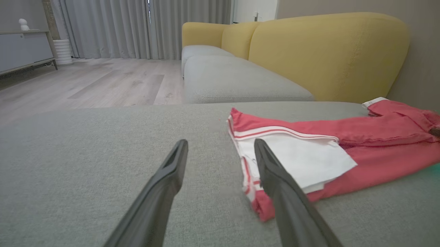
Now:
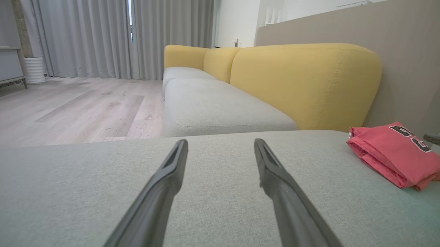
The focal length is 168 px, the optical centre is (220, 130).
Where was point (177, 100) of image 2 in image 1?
[197, 75]
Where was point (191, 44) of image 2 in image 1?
[209, 20]
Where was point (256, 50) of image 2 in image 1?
[276, 24]
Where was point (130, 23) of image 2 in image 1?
[148, 1]
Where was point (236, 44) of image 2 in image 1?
[256, 19]
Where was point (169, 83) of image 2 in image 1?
[188, 61]
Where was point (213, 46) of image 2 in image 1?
[231, 21]
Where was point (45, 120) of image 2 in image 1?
[78, 97]
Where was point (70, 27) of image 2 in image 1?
[91, 8]
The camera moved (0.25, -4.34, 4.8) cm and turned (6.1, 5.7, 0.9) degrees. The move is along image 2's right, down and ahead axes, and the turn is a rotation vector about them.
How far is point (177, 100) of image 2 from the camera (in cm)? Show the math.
Same point in image 1: (197, 75)
Lens distortion: small
Corrected for the turn = (197, 75) rotated by (-6.1, -5.7, -0.9) degrees = (180, 94)
Disparity in y = 94 - 100 = -6 px, too small to triangulate
Estimated depth ≈ 80.3 cm
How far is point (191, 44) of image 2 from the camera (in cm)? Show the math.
Same point in image 1: (209, 20)
Lens distortion: small
Corrected for the turn = (209, 20) rotated by (-6.1, -5.7, -0.9) degrees = (192, 43)
Disparity in x = 192 - 191 = 1 px, too small to triangulate
Estimated depth ≈ 325.7 cm
